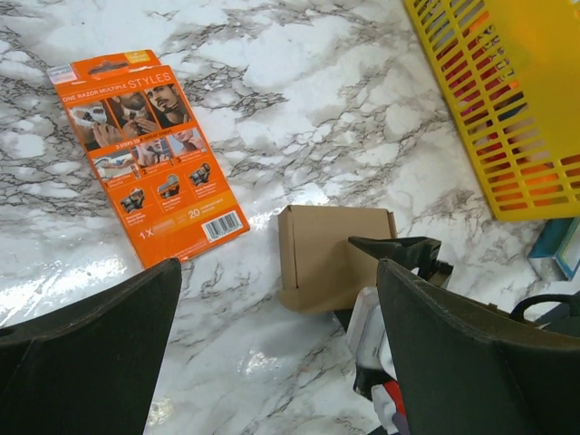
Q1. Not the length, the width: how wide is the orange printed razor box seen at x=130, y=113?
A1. 9.9 centimetres

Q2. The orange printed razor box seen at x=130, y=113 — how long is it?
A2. 19.9 centimetres

